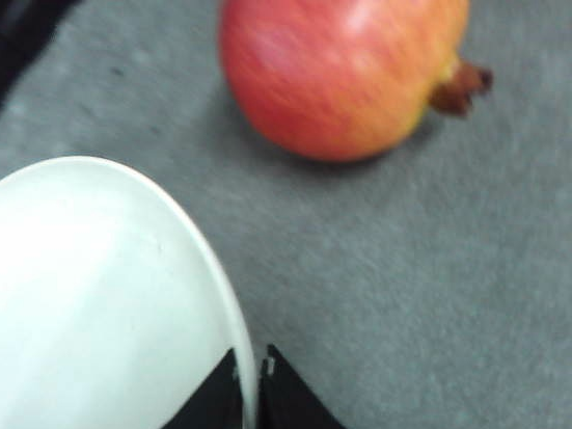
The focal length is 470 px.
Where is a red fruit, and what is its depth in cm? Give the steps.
Location: (335, 78)
Endpoints: (227, 80), (490, 80)
Apparent size = 490 − 227 = 263 px
Physical size ≈ 8.1 cm
Depth = focal length × physical size / apparent size = 470 × 8.1 / 263 = 14.5 cm
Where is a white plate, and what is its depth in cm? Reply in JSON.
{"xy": [72, 303], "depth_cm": 18.2}
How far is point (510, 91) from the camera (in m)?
0.17
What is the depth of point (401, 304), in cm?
16.5
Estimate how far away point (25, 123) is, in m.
0.24
